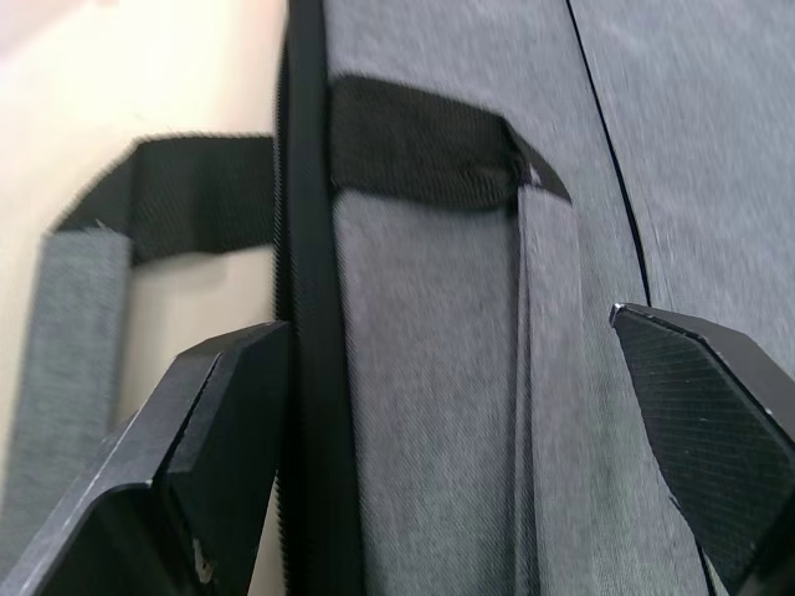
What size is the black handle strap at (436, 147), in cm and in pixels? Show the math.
True span ~ 6.3 cm
Endpoints: (330, 127), (553, 170)
Apparent span = sqrt((553 - 330)**2 + (170 - 127)**2) = 227 px
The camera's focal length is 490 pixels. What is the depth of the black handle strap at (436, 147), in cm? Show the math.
Depth = focal length * true span / apparent span = 490 * 6.3 / 227 = 13.6 cm
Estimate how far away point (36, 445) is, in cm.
9.3
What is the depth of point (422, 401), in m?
0.105
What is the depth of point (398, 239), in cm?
11.6
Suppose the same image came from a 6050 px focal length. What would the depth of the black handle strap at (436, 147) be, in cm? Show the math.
Depth = focal length * true span / apparent span = 6050 * 6.3 / 227 = 167.9 cm
